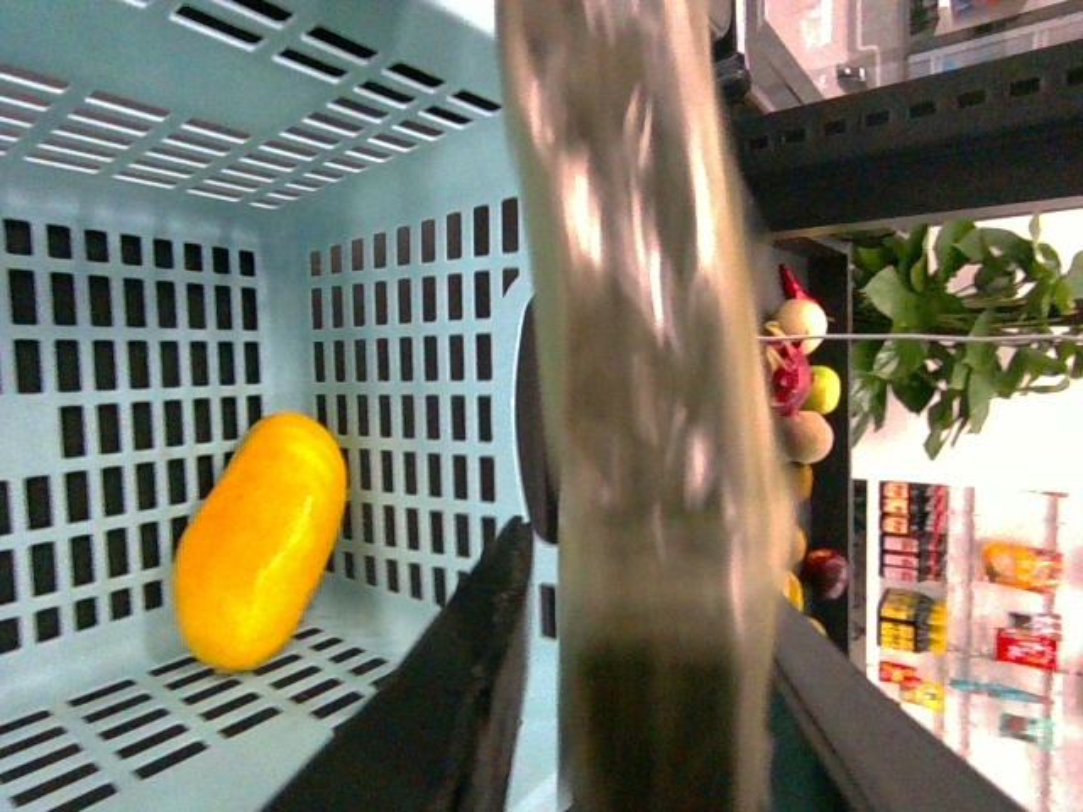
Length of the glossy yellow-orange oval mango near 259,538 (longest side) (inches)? That's around 4.5 in.
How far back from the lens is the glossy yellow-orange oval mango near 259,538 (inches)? It's roughly 11.5 in from the lens.
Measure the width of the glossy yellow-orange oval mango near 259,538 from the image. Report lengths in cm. About 6.0 cm.
